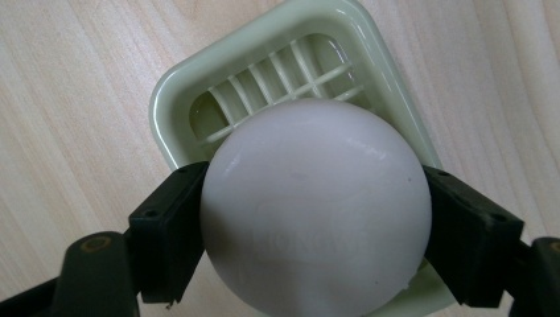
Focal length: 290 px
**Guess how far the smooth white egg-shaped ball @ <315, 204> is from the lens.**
about 6.9 centimeters

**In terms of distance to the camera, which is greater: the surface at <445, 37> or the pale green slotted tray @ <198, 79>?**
the surface at <445, 37>

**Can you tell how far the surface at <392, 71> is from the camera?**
about 9.3 centimeters

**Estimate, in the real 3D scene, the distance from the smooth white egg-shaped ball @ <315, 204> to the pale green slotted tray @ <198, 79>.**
about 6.0 centimeters

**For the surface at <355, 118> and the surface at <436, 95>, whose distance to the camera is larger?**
the surface at <436, 95>

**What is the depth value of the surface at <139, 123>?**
about 13.5 centimeters

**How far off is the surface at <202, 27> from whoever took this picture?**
about 12.6 centimeters

